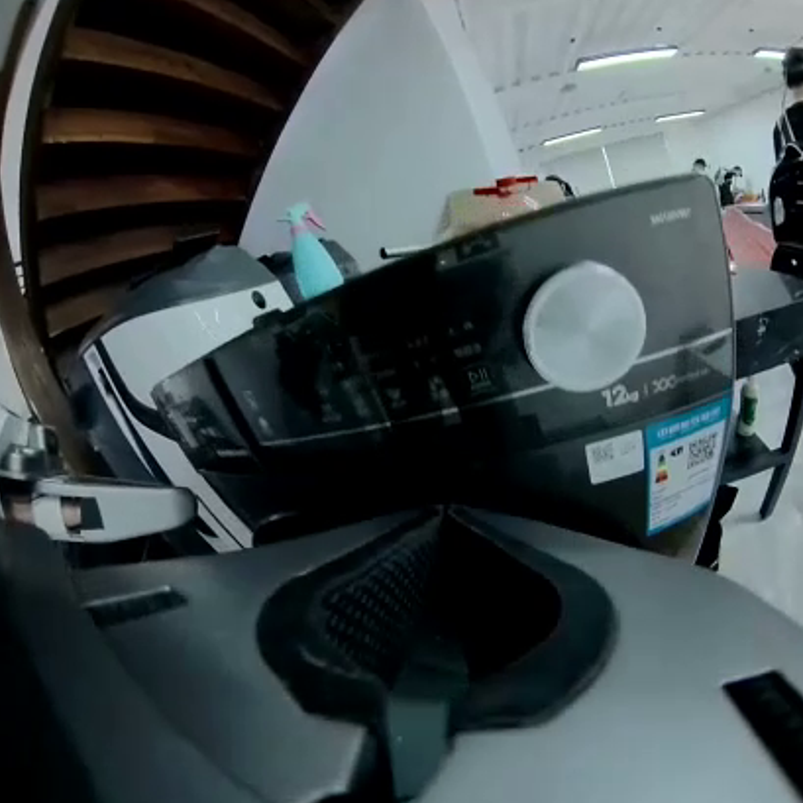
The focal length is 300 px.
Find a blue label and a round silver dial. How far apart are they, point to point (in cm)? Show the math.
Blue label: pixel (690, 468), depth: about 17.4 cm
Round silver dial: pixel (582, 326), depth: about 13.8 cm
Difference in the image plane: about 14.6 cm
Depth difference = 17.4 - 13.8 = 3.6 cm
Total distance = sqrt(difference in the image plane^2 + depth difference^2) = sqrt(14.6^2 + 3.6^2) = 15.0 cm
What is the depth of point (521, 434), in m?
0.181
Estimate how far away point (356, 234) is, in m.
1.553
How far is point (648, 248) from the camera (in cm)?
13.2
